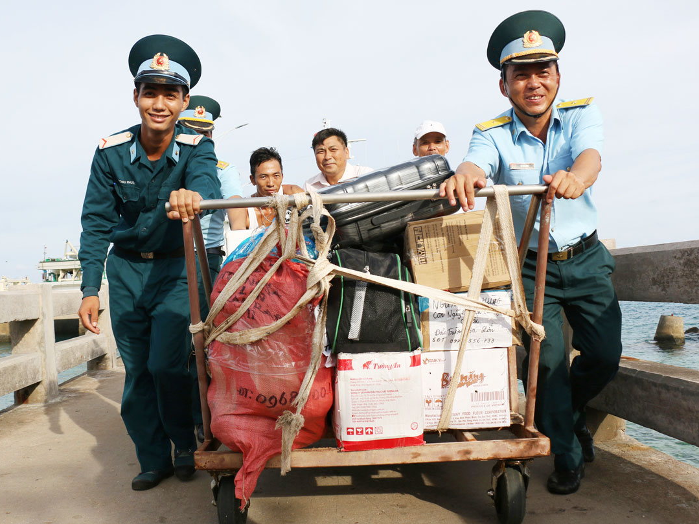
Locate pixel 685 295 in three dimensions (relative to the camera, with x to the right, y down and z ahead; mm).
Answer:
(1655, 163, 2879)

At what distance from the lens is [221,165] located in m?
4.66

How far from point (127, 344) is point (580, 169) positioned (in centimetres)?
263

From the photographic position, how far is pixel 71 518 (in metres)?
2.78

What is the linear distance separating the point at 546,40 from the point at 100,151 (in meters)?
2.51

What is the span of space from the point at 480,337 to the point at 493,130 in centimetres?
124

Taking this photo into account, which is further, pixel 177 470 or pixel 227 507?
pixel 177 470

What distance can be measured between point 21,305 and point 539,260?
4.79 m

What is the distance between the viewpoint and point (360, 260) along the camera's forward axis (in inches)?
95.6

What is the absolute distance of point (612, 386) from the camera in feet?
11.0

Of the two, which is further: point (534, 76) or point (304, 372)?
point (534, 76)

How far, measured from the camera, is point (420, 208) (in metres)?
2.76

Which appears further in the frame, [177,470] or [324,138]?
[324,138]

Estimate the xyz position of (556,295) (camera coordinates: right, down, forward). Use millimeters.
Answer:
(1060, 170, 2998)

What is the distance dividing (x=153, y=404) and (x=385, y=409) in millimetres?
1722

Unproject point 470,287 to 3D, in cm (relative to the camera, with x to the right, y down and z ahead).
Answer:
(50, 10, 240)

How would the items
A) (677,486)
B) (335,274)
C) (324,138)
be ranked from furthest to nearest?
(324,138) > (677,486) > (335,274)

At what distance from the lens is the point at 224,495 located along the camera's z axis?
2452 mm

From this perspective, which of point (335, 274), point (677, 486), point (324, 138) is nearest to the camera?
point (335, 274)

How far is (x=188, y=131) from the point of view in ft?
11.5

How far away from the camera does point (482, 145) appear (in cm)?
310

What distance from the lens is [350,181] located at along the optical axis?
2.98 meters

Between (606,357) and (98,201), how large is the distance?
9.50 feet
